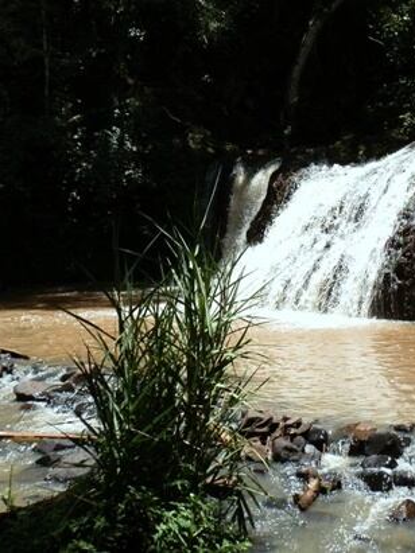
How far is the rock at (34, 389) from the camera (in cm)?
711.3
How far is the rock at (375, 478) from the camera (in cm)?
485.2
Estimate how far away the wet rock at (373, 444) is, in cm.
538.3
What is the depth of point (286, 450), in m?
5.35
